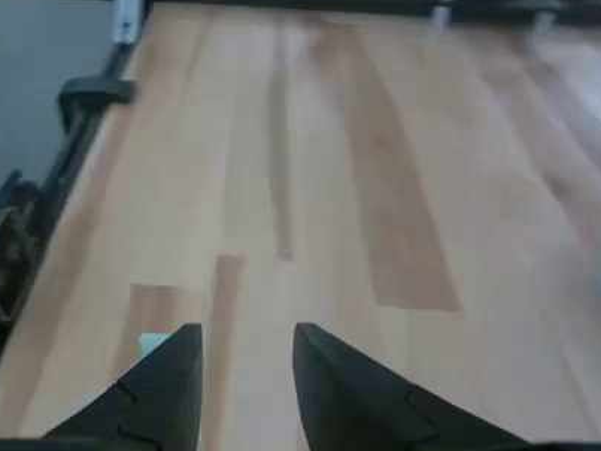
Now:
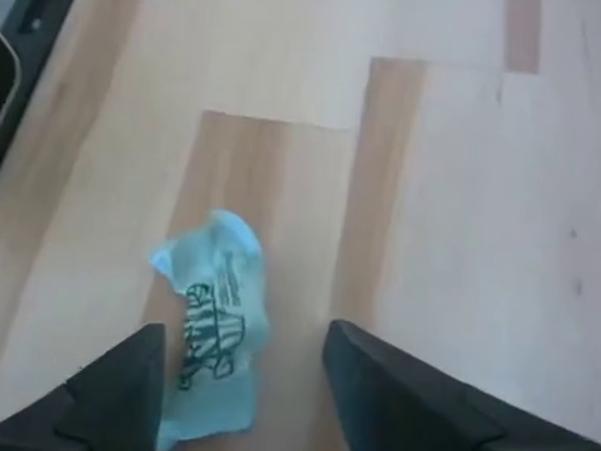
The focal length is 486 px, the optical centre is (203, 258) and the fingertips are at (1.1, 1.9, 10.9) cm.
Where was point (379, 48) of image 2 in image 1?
[220, 250]
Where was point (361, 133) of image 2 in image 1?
[214, 294]
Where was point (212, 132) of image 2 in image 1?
[138, 294]
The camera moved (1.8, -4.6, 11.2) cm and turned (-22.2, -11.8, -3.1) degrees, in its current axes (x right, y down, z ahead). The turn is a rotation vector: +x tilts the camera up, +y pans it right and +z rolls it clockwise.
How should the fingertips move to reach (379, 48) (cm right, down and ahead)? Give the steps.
Same point in image 1: (220, 250)
Lens distortion: small
With the camera's turn undone = (220, 250) rotated by (22.2, 11.8, 3.1) degrees = (336, 50)
Shift in x = 336 - 379 = -43 px
Pixels from centre = 336 - 203 = 133 px
Depth = (focal length · move right - pixels from centre · move ahead) / shift = (486 · 1.8 - 133 · 11.2) / (-43) = (874.8 - 1489.6) / (-43) = -614.8 / (-43) = 14.3 cm
Right of the camera = (x - centre x) · depth / focal length = (379 - 203) · 14.3 / 486 = 5.2 cm
Down from the camera = (y - centre y) · depth / focal length = (48 - 258) · 14.3 / 486 = -6.2 cm
From the fingertips = (right, down, depth) - fingertips = (5.2, -6.2, 14.3) - (1.1, 1.9, 10.9) = (4.1, -8.1, 3.4) cm
Would the fingertips close on that exact spot? no
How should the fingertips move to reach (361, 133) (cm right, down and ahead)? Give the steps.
Same point in image 1: (214, 294)
Lens distortion: small
With the camera's turn undone = (214, 294) rotated by (22.2, 11.8, 3.1) degrees = (324, 102)
Shift in x = 324 - 361 = -37 px
Pixels from centre = 324 - 203 = 121 px
Depth = (focal length · move right - pixels from centre · move ahead) / shift = (486 · 1.8 - 121 · 11.2) / (-37) = (874.8 - 1355.2) / (-37) = -480.4 / (-37) = 13.0 cm
Right of the camera = (x - centre x) · depth / focal length = (361 - 203) · 13.0 / 486 = 4.2 cm
Down from the camera = (y - centre y) · depth / focal length = (133 - 258) · 13.0 / 486 = -3.3 cm
From the fingertips = (right, down, depth) - fingertips = (4.2, -3.3, 13.0) - (1.1, 1.9, 10.9) = (3.1, -5.2, 2.1) cm
Would the fingertips close on that exact spot? no
